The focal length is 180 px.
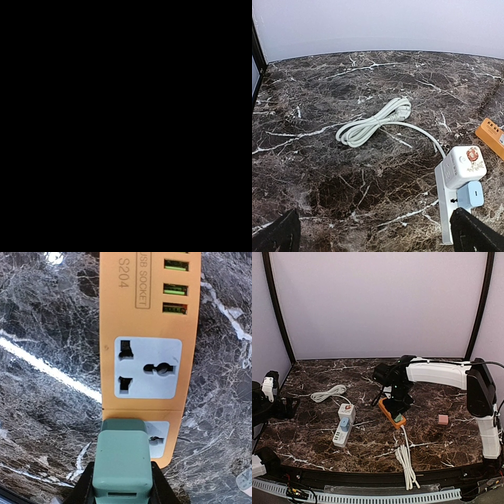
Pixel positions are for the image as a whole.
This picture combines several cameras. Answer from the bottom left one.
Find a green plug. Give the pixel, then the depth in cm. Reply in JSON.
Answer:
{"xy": [122, 462], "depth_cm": 7.3}

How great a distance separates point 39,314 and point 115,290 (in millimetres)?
63

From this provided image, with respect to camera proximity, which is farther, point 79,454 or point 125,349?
point 79,454

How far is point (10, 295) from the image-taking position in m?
0.101

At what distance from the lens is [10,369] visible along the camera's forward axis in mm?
124

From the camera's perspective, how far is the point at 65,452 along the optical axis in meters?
0.158

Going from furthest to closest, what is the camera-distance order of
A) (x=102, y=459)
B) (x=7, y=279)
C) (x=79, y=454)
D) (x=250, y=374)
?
(x=79, y=454)
(x=250, y=374)
(x=7, y=279)
(x=102, y=459)

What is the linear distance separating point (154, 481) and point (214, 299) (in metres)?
0.117

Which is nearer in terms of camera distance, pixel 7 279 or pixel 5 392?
pixel 7 279

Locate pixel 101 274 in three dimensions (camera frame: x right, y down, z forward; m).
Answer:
(-0.011, -0.048, 0.074)

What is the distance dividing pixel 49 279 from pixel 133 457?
11.7 centimetres

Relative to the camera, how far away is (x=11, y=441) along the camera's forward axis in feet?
0.509

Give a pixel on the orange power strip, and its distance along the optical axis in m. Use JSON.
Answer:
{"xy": [150, 321], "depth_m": 0.082}

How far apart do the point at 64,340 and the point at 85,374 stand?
1.12 inches

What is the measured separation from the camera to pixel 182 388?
96 millimetres

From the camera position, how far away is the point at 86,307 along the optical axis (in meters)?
0.108

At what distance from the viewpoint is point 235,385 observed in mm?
132

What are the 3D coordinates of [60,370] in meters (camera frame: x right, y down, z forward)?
(-0.048, -0.006, 0.125)

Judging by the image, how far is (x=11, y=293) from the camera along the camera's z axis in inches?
3.97
